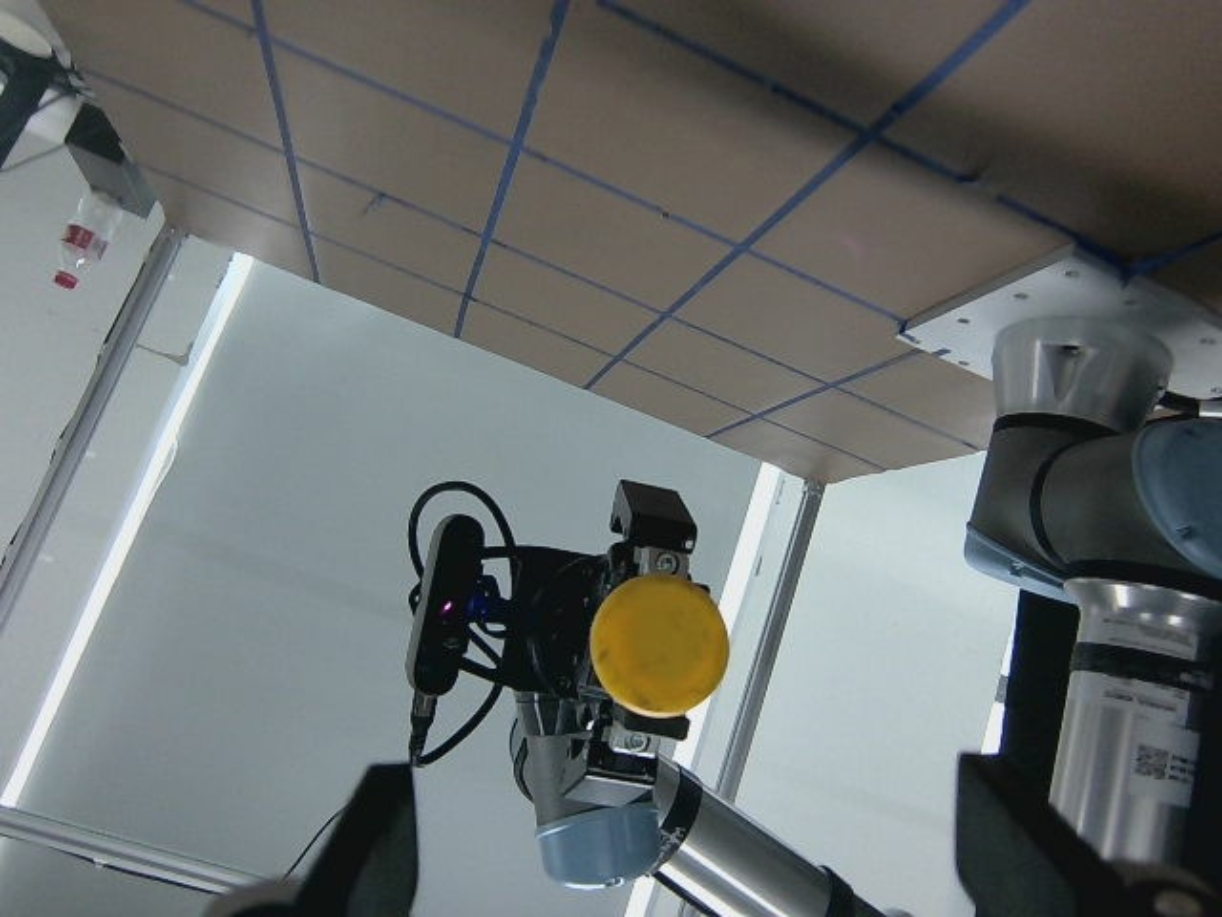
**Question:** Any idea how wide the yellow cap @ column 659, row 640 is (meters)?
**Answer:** 0.045 m

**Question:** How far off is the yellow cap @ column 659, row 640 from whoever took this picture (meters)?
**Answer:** 0.286 m

